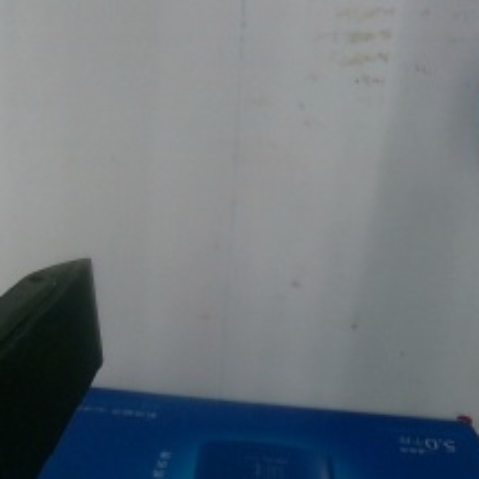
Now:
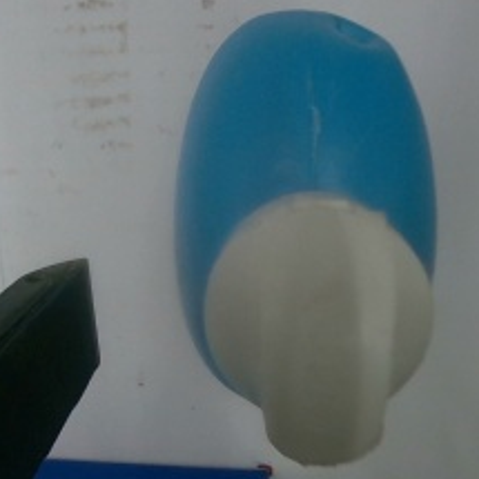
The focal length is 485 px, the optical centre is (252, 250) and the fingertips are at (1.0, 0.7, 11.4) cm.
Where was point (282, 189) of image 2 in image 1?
out of view
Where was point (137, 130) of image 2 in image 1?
[393, 66]
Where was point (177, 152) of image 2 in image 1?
[428, 91]
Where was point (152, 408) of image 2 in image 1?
[362, 352]
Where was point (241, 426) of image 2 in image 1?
[449, 374]
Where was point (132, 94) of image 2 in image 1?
[394, 31]
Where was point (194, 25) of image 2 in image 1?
out of view
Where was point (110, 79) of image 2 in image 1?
[375, 15]
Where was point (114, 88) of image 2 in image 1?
[378, 24]
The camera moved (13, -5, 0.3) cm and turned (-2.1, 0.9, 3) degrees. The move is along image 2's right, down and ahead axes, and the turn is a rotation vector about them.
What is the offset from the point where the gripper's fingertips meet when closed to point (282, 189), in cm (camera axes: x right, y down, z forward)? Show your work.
In image 1: out of view, so can't triangulate
Depth by eye ≈ 10.3 cm
Right of the camera = (x - centre x) × depth / focal length = (282 - 252) × 10.3 / 485 = 0.6 cm
Down from the camera = (y - centre y) × depth / focal length = (189 - 250) × 10.3 / 485 = -1.3 cm
Offset = (right, down, depth) - fingertips = (0.6, -1.3, 10.3) - (1.0, 0.7, 11.4) = (-0.4, -2.0, -1.1) cm
If I closed now, would that point be between the fingertips? no
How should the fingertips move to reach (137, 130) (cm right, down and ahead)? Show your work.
In image 1: (393, 66)
Lens distortion: small
Corrected for the turn = (393, 66) rotated by (2.1, -0.9, -3) degrees = (376, 39)
Parallax in x = 376 - 137 = 239 px
Pixels from centre = 376 - 252 = 124 px
Depth = (focal length × move right - pixels from centre × move ahead) / parallax = (485 × 13 - 124 × 0.3) / 239 = (6305 - 37.2) / 239 = 6267.8 / 239 = 26.2 cm
Right of the camera = (x - centre x) × depth / focal length = (137 - 252) × 26.2 / 485 = -6.2 cm
Down from the camera = (y - centre y) × depth / focal length = (130 - 250) × 26.2 / 485 = -6.5 cm
Offset = (right, down, depth) - fingertips = (-6.2, -6.5, 26.2) - (1.0, 0.7, 11.4) = (-7.2, -7.2, 14.8) cm
If I closed now, would that point be between the fingertips? no
